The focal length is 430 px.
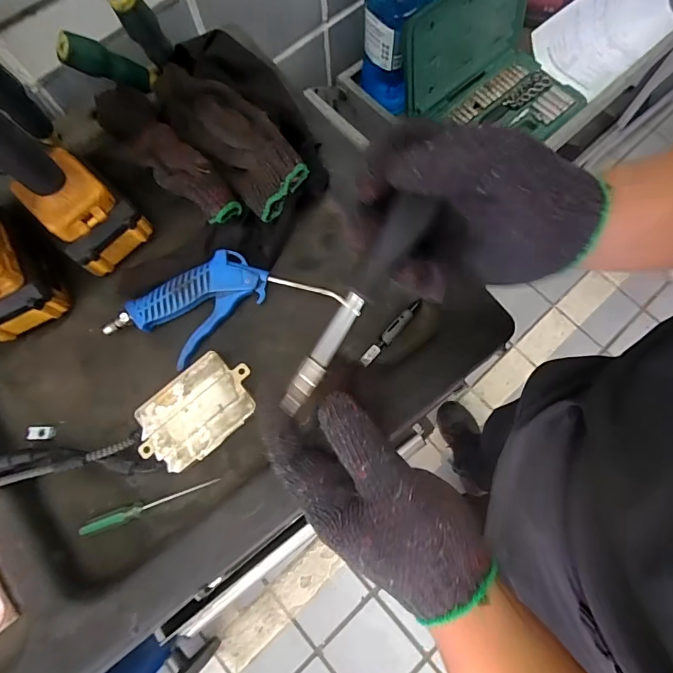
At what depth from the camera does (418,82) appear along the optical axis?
705 mm

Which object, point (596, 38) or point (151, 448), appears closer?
point (151, 448)

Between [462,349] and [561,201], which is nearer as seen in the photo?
[561,201]

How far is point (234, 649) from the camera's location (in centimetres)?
117.1

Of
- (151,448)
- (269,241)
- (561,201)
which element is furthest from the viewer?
(269,241)

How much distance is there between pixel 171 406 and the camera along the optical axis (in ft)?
1.270

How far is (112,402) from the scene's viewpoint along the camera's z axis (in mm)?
418

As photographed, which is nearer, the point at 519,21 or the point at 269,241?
the point at 269,241

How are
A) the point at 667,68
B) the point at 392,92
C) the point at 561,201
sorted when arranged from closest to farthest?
the point at 561,201 → the point at 392,92 → the point at 667,68

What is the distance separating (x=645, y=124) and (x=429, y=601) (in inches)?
72.98

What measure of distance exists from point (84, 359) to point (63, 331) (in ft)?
0.122

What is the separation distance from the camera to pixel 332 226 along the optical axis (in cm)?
45.6

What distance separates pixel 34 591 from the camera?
0.348 m

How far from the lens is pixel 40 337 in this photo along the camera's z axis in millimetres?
437

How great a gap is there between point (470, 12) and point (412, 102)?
15.4 cm

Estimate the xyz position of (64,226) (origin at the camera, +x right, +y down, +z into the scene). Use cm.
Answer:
(-24.0, -9.7, 38.5)

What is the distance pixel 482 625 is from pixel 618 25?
103.4 centimetres

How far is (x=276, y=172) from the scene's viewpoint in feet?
1.303

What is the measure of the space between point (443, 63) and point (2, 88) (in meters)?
0.622

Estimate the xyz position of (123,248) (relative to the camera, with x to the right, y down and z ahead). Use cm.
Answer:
(-21.3, -8.8, 43.6)

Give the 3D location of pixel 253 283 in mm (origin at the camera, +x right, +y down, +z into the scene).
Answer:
(-81, -52, 423)

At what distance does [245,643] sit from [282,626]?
0.348 ft

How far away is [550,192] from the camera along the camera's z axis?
0.214 meters
